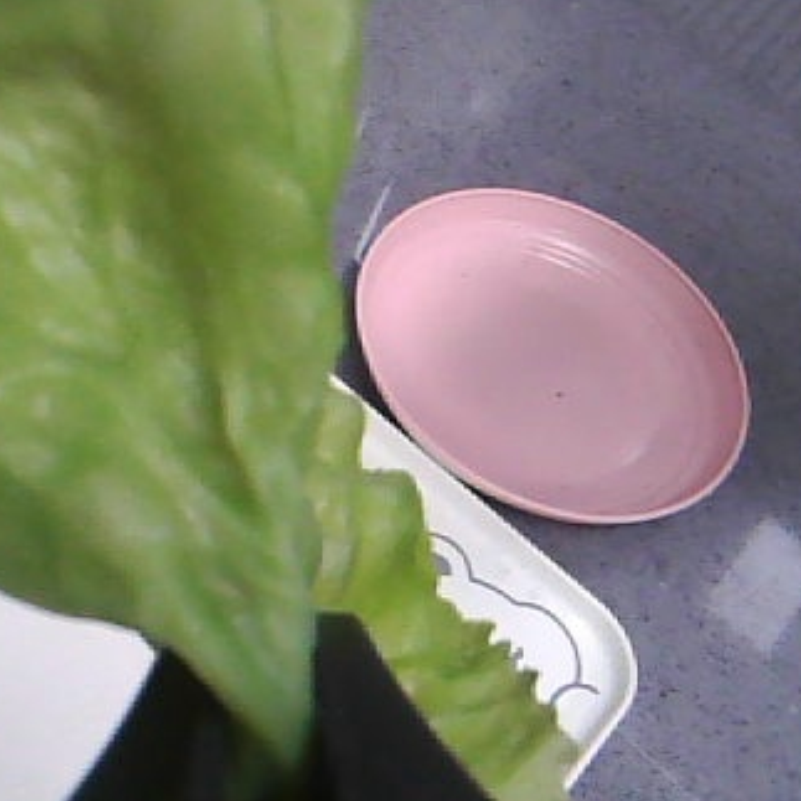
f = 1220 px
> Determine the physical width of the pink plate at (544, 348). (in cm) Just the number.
19.6
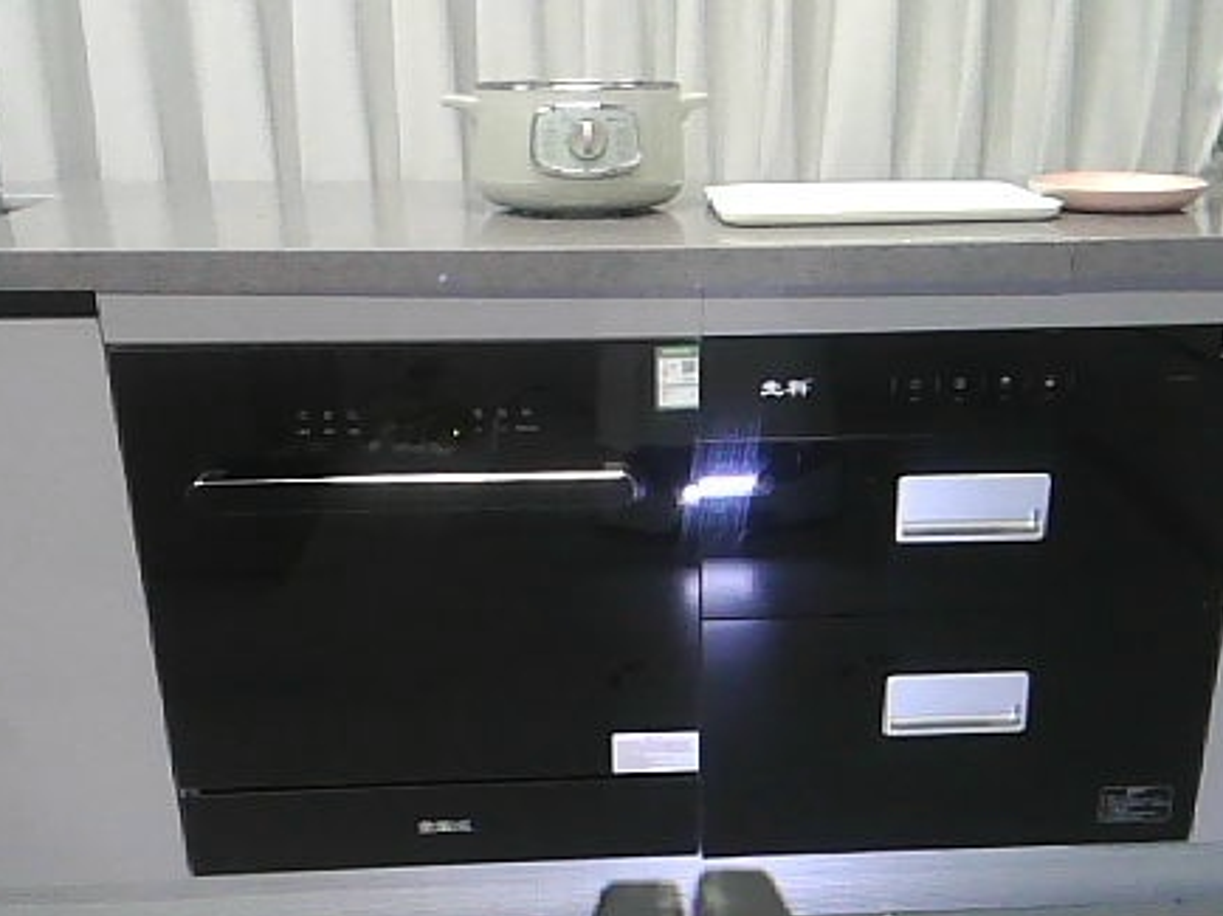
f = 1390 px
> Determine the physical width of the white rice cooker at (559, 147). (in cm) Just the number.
14.4
